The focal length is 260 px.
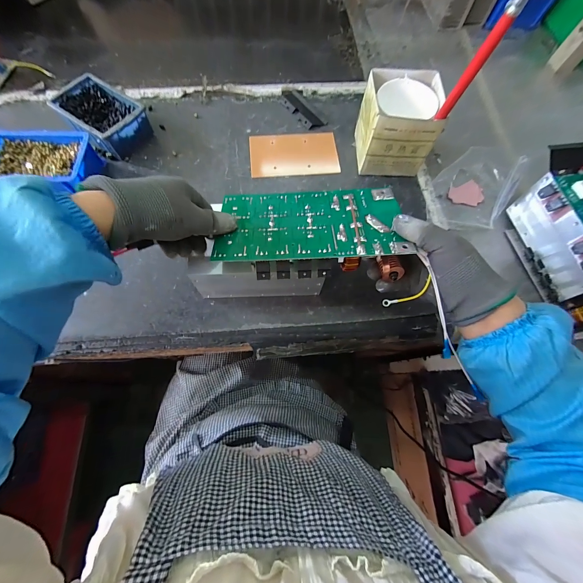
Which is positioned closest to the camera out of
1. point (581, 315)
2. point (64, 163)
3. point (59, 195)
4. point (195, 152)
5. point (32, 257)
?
point (32, 257)

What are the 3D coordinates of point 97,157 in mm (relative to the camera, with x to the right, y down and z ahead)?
(-328, -226, 445)

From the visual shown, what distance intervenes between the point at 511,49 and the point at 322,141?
0.653 m

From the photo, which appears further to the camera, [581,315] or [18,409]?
[581,315]

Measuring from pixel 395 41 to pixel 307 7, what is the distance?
0.323 metres

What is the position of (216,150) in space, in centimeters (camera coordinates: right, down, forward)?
(-14.1, -26.5, 49.4)

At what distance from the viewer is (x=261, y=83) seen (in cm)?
56.9

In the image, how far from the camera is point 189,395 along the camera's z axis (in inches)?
18.32

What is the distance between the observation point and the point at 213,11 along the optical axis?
0.763 m

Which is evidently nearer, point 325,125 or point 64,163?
point 64,163

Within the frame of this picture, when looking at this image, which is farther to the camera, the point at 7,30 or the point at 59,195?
the point at 7,30

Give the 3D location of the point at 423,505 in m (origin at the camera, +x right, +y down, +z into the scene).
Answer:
(0.391, 0.635, 0.780)

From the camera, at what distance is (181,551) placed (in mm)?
165

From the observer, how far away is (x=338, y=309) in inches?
15.27

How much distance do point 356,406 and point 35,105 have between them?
1.283 meters

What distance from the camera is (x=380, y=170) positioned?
0.474 meters

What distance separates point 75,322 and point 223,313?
20.4 cm

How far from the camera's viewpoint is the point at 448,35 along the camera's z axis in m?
0.671

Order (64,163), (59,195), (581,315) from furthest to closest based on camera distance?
(64,163), (581,315), (59,195)

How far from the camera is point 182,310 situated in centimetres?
37.7

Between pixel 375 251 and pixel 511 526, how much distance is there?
0.263 meters

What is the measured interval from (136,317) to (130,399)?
0.864 m

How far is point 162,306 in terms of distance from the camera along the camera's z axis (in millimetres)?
377
